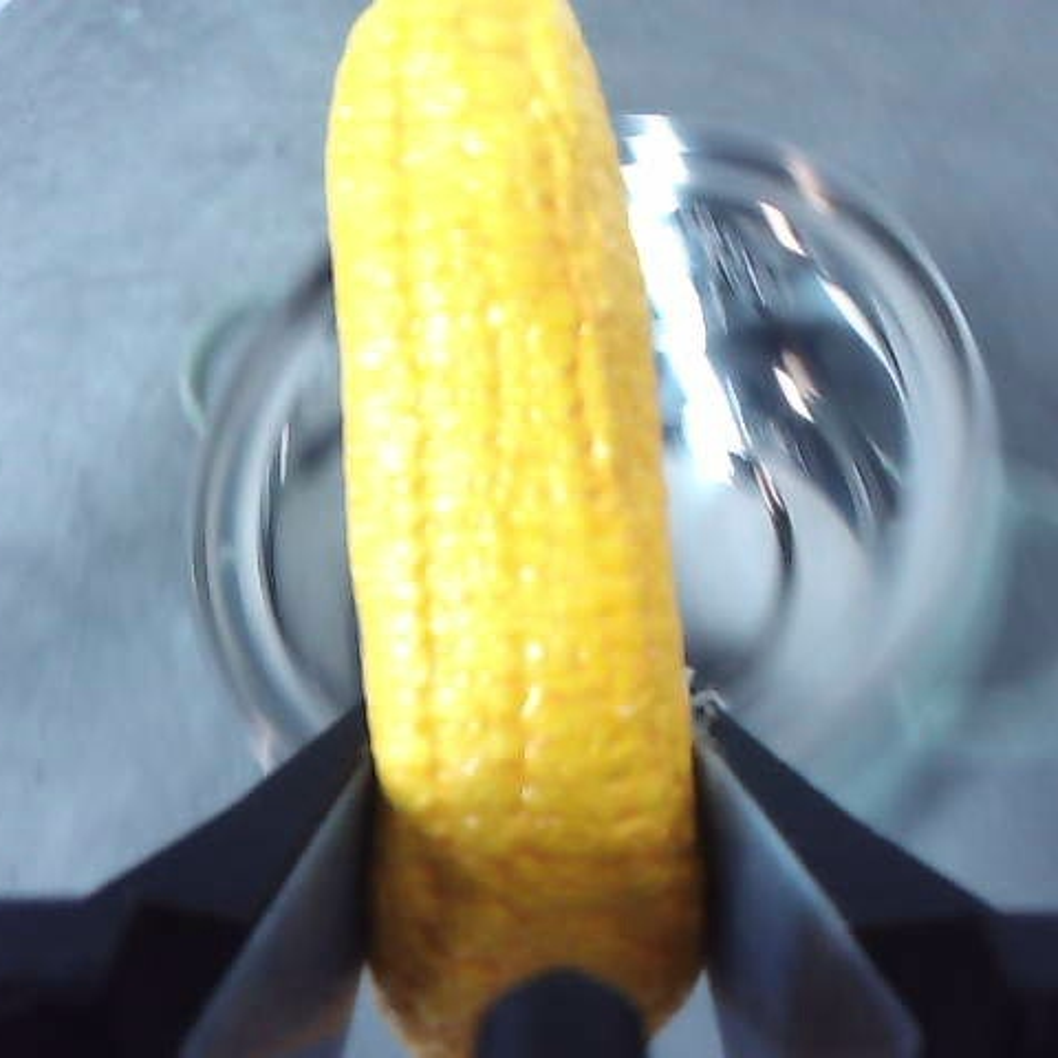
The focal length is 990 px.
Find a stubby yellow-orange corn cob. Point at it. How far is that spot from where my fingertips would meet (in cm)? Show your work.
Where the fingertips would meet: pixel (548, 717), depth ≈ 13.4 cm
Stubby yellow-orange corn cob: pixel (503, 472), depth ≈ 10.1 cm
Forward = object depth − fingertip depth = 10.1 − 13.4 = -3.3 cm
Right of the fingertips ≈ -0.4 cm
Down from the fingertips ≈ -3.1 cm
Total distance = √(forward² + right² + down²) = √((-3.3)² + (-0.4)² + (-3.1)²) = 4.5 cm
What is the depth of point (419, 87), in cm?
10.8
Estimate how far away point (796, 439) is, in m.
0.35
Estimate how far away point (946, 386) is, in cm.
26.8
